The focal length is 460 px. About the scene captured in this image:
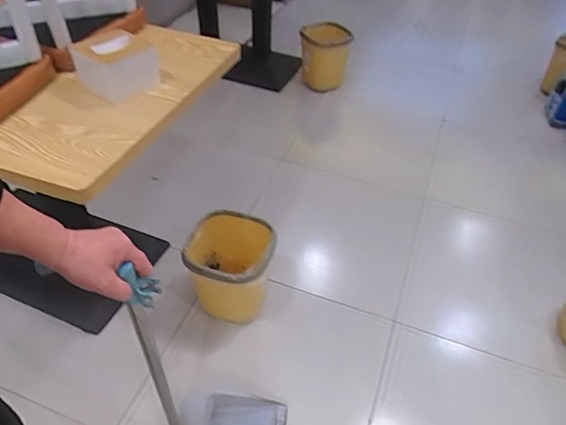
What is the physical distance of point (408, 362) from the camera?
4.270 feet

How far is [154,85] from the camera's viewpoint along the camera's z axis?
967 millimetres

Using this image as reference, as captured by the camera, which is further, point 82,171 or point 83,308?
point 83,308

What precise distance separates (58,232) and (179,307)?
934mm

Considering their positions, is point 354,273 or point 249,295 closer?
point 249,295

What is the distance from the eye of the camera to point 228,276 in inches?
46.22

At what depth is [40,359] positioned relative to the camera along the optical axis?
48.21 inches

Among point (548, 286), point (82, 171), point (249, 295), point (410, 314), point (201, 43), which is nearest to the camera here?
point (82, 171)

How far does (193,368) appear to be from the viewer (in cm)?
127.9

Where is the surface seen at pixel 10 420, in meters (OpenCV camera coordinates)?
(-0.291, 0.222, 0.491)

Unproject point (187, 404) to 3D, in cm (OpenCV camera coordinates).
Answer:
(-22.5, 45.0, 108.2)

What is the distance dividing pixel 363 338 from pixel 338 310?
0.386 feet

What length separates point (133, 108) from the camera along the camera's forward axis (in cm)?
90.4

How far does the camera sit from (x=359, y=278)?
6.945 ft

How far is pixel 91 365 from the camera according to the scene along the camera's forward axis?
1.234 m

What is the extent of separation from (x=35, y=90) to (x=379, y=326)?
107.5cm

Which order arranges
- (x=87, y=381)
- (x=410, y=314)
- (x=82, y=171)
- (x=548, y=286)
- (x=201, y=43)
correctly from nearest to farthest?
(x=82, y=171) < (x=201, y=43) < (x=87, y=381) < (x=548, y=286) < (x=410, y=314)

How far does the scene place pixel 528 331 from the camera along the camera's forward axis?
4.469 ft

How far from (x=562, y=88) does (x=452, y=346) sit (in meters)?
1.321

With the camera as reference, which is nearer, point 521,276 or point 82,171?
point 82,171

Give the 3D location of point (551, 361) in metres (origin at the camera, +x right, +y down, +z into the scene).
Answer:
(0.762, 0.423, 1.307)

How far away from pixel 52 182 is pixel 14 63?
36.6cm

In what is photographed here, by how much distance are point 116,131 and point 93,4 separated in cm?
47.3
